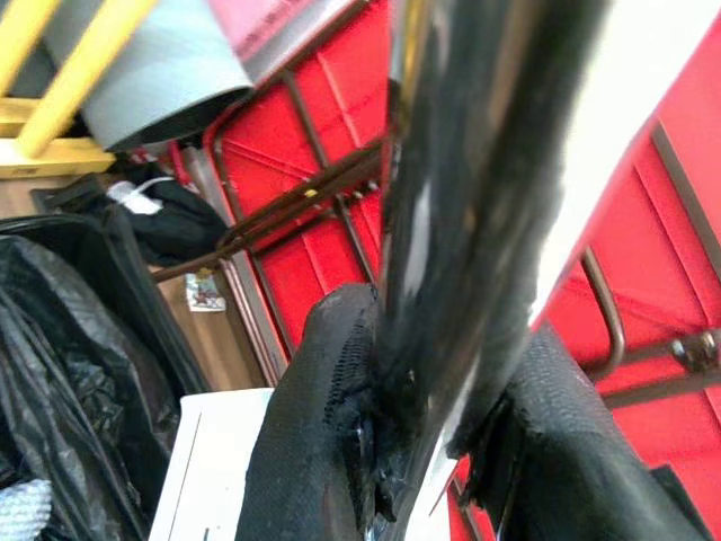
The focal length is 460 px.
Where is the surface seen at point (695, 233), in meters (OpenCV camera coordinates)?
(0.370, -0.035, 0.503)

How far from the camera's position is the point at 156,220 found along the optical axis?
89.0cm

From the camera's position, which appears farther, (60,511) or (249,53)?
(249,53)

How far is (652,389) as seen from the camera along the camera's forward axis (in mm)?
511

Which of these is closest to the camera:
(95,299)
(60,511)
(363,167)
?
(60,511)

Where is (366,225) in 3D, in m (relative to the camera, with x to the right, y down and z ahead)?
(0.010, -0.062, 0.722)

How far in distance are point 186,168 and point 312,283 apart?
0.455 meters

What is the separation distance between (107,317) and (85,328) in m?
0.025

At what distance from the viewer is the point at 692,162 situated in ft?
1.635

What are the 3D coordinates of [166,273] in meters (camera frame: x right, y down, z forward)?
(-0.341, 0.014, 0.804)

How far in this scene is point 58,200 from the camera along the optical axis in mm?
825

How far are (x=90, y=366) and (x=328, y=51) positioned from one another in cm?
56.8

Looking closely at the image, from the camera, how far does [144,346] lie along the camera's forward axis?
1.734 ft

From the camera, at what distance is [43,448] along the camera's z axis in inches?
16.70

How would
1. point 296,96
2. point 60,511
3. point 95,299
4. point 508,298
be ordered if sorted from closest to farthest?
point 508,298 < point 60,511 < point 95,299 < point 296,96

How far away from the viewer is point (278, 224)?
740 millimetres

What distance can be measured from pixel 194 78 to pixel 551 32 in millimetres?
756

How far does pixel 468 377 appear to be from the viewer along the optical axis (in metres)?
0.064

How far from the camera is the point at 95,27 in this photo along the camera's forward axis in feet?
1.989

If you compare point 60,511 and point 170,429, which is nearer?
point 60,511

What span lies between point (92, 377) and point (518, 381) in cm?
53.1

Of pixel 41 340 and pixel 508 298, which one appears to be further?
pixel 41 340

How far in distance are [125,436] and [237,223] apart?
15.41 inches
